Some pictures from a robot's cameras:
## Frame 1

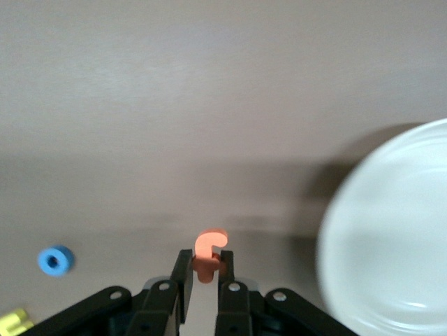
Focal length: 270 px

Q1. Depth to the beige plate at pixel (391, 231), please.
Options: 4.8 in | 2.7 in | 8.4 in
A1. 8.4 in

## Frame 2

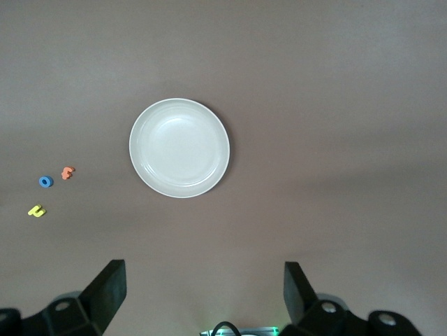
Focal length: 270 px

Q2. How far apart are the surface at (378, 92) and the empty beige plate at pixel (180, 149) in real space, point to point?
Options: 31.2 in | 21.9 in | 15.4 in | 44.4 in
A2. 15.4 in

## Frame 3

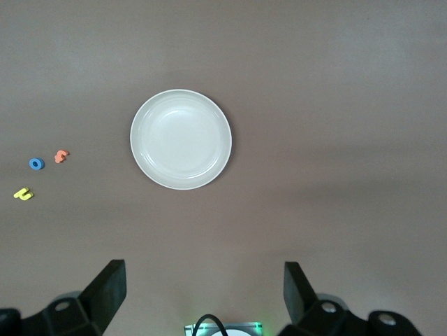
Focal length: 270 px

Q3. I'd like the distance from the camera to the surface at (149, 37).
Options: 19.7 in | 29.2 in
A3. 19.7 in

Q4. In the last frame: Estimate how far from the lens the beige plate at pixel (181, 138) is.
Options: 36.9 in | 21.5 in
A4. 21.5 in

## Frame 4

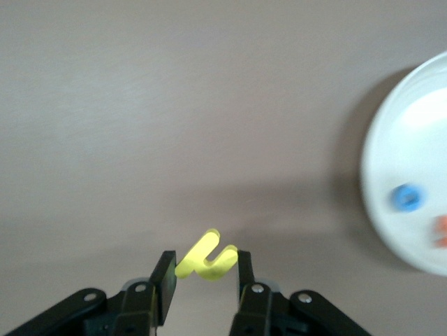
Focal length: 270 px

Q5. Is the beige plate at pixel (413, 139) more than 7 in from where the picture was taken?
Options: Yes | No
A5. Yes

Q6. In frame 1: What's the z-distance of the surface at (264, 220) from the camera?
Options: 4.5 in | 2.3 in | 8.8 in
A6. 8.8 in

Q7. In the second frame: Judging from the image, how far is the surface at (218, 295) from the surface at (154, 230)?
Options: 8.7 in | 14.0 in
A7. 8.7 in

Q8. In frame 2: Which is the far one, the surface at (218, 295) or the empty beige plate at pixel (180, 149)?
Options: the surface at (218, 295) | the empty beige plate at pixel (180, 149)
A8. the surface at (218, 295)

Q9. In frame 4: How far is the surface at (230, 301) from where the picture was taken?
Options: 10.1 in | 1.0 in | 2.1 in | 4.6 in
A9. 10.1 in

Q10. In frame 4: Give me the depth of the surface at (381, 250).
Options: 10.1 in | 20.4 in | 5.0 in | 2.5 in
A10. 10.1 in

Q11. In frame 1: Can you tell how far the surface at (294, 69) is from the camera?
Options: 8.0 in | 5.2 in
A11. 8.0 in

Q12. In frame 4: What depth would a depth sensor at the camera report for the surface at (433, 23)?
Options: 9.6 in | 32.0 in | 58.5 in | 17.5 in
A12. 9.6 in

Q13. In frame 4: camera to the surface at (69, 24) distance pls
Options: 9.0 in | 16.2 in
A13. 9.0 in

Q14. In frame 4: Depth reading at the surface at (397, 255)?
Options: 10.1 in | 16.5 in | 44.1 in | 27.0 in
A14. 10.1 in

